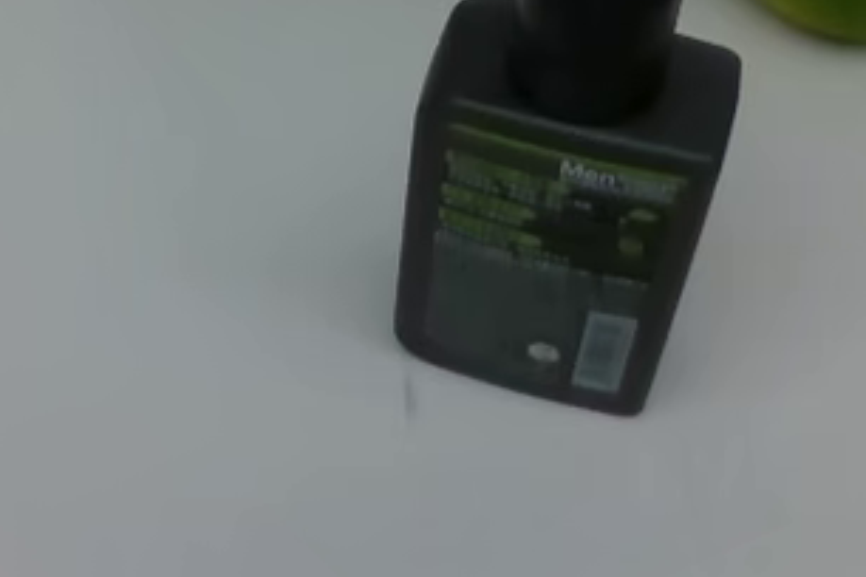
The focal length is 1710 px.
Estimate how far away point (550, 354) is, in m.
0.401
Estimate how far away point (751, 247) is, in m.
0.447
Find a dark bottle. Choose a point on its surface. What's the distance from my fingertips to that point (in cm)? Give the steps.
Where the fingertips would meet: pixel (320, 519), depth ~ 12.4 cm
Dark bottle: pixel (575, 120), depth ~ 34.6 cm
Forward = object depth - fingertip depth = 34.6 - 12.4 = 22.2 cm
Right of the fingertips ~ 5.8 cm
Down from the fingertips ~ -2.6 cm
Total distance = sqrt(forward**2 + right**2 + down**2) = sqrt(22.2**2 + 5.8**2 + (-2.6)**2) = 23.1 cm
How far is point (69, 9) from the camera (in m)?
0.498
